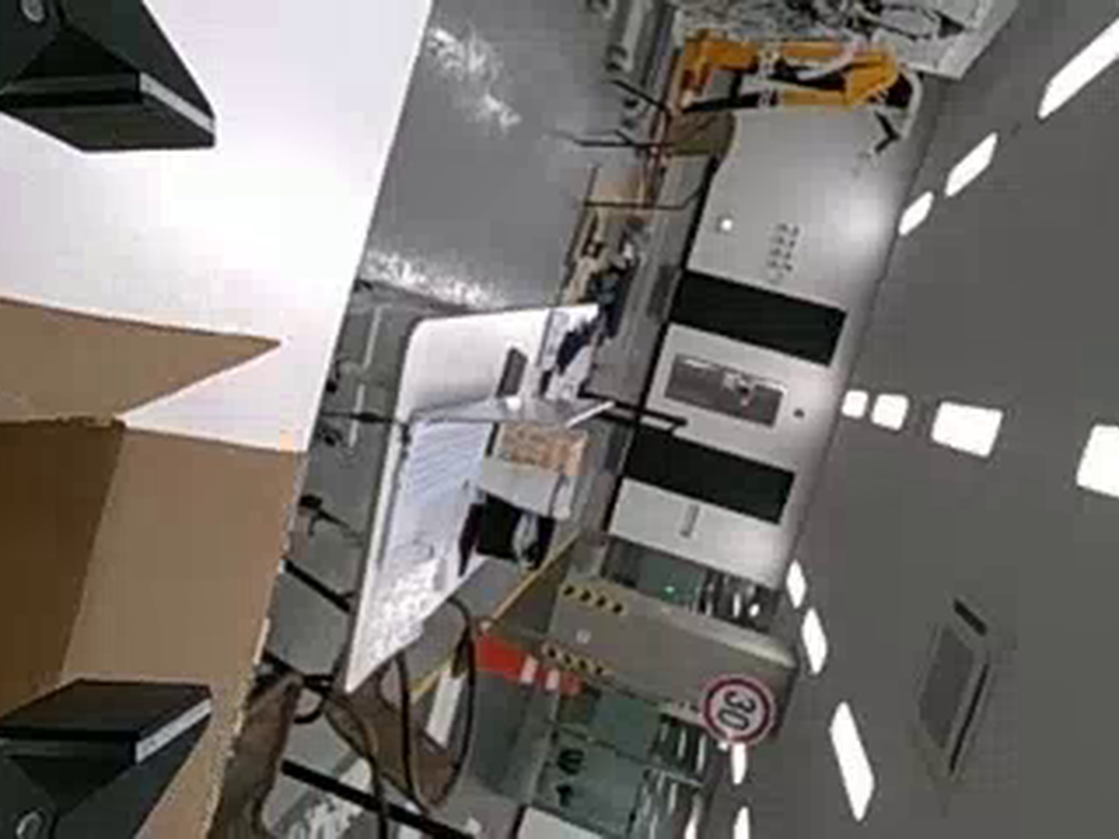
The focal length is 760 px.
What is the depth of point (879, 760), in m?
4.620
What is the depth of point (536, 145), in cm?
348.6
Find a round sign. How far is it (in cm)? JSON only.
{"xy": [736, 700], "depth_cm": 471.4}
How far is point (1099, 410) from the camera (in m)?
3.366
